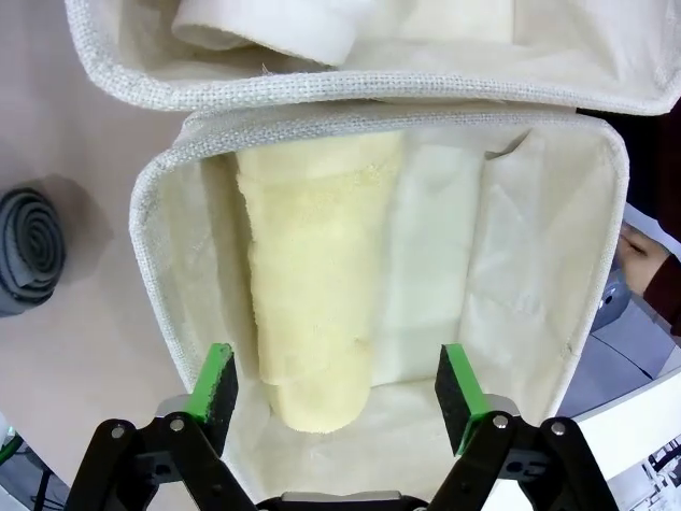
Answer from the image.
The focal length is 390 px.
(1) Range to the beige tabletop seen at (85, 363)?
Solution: ~281 millimetres
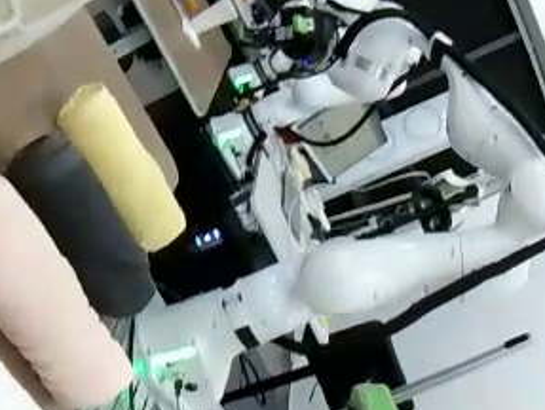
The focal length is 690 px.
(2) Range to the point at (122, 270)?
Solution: ~677 millimetres
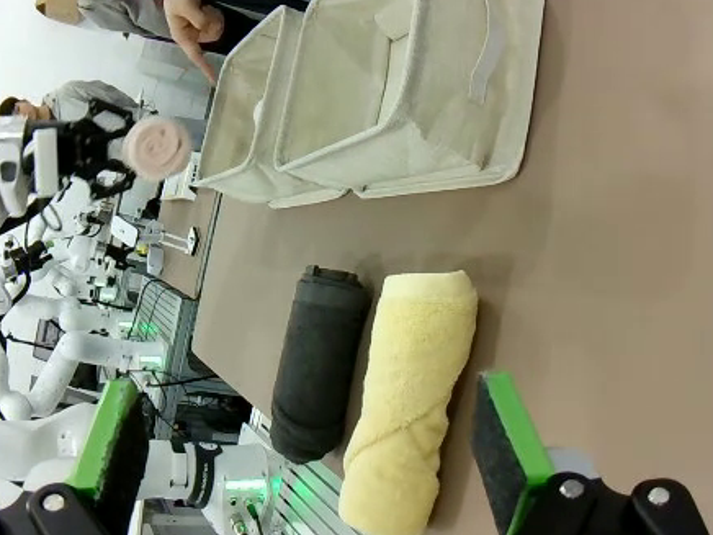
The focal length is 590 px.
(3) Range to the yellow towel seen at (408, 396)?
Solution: ~449 millimetres
